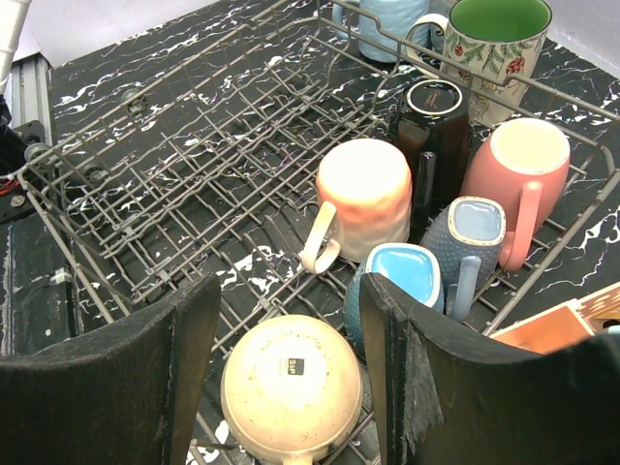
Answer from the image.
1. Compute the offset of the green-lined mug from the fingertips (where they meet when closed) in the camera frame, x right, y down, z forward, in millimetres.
(231, -249, 278)
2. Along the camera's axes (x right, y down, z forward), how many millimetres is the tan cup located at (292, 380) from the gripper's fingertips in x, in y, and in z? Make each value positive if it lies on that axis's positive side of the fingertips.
(-4, 74, 89)
